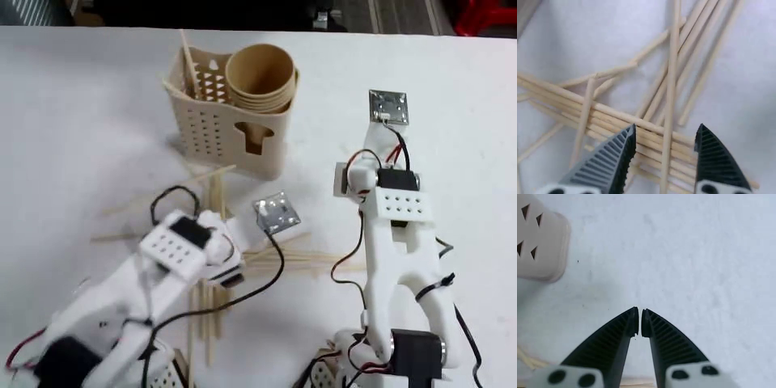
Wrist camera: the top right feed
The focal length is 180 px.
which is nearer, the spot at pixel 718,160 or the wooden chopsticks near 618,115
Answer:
The nearer one is the spot at pixel 718,160.
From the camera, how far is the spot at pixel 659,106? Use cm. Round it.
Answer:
The spot at pixel 659,106 sits about 14 cm away.
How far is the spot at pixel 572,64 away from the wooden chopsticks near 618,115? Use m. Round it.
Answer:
Roughly 0.05 m in a straight line.
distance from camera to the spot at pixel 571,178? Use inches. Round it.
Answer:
The depth is 3 in.
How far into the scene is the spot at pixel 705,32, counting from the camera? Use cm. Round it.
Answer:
Roughly 12 cm.
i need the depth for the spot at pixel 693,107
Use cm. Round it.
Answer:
14 cm, roughly.
